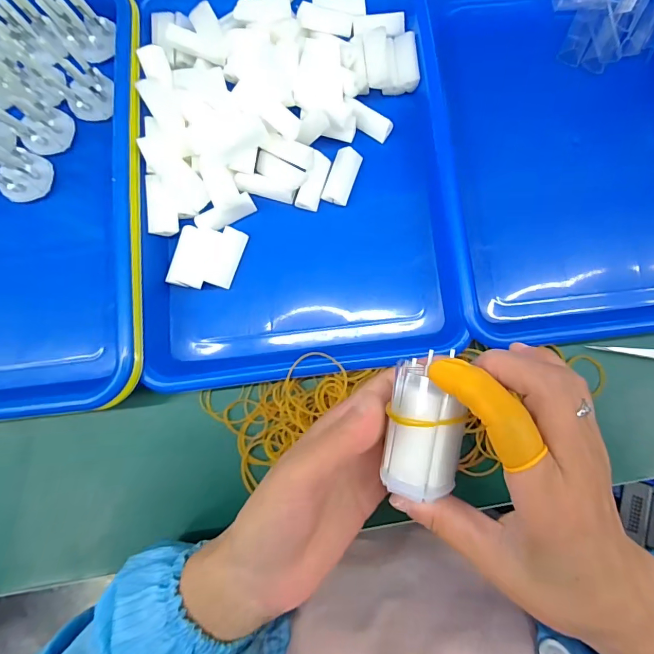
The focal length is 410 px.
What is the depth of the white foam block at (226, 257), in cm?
31.7
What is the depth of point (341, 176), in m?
0.329
